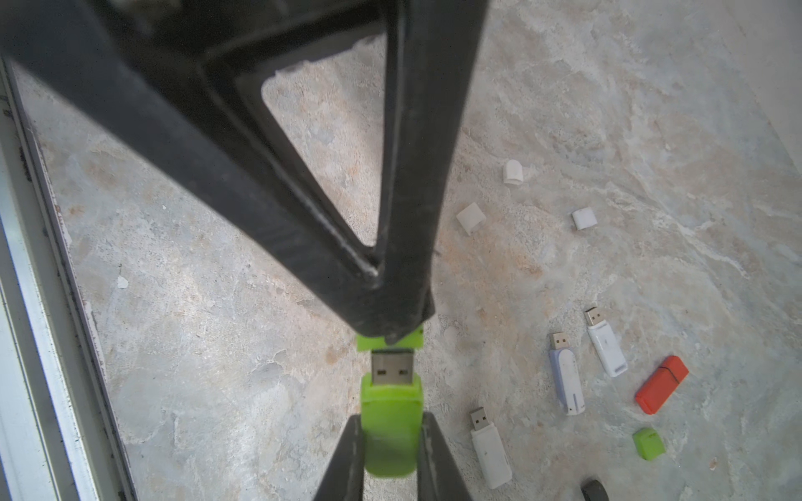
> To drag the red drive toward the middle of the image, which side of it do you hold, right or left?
Left.
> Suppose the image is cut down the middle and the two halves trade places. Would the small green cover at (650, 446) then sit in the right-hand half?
No.
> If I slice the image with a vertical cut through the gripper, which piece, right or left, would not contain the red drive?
Left.
